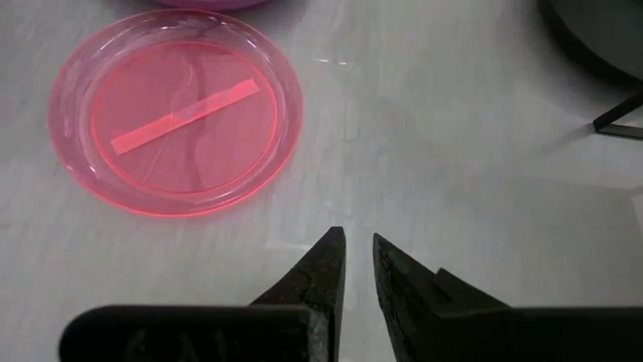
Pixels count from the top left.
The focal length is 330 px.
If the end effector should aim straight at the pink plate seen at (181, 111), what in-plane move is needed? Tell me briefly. I'd say 11.0 cm to the left and 2.3 cm up.
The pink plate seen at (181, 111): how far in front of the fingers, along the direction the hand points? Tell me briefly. About 13.3 cm along the axis.
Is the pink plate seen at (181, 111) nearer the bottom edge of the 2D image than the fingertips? No.
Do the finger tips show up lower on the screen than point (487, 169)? Yes.
